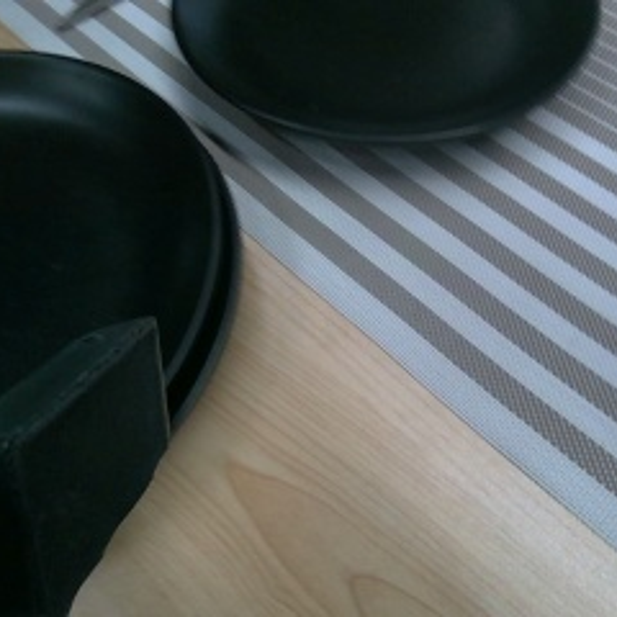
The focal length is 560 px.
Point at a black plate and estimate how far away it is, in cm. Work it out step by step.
Pixel: (353, 70)
Edge pixels: (196, 70), (572, 70)
Size in pixels = 572 − 196 = 376 px
Actual size ≈ 17.0 cm
Distance = focal length × actual size ÷ size in pixels = 560 × 17.0 ÷ 376 = 25.3 cm
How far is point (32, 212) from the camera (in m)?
0.230
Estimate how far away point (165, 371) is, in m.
0.172
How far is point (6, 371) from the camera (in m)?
0.198
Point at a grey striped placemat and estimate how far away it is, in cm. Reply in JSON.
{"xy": [528, 250], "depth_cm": 23.7}
